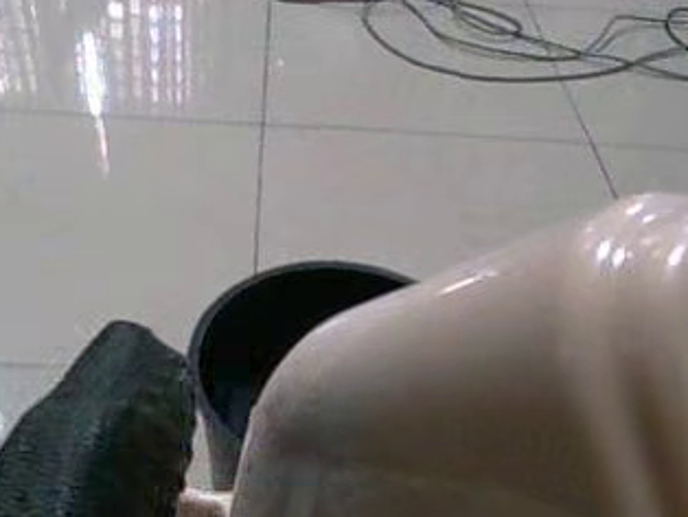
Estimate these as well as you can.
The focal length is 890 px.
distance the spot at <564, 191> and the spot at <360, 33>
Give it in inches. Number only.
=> 21.2
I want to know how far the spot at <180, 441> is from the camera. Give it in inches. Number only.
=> 3.9
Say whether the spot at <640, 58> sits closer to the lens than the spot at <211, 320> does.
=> no
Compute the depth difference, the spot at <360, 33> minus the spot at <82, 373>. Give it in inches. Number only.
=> 60.7
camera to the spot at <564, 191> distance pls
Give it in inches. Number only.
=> 51.4
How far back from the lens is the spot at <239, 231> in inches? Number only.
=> 45.9
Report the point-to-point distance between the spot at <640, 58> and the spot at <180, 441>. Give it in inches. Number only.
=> 66.9
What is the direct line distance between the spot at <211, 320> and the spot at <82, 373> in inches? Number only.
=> 23.0
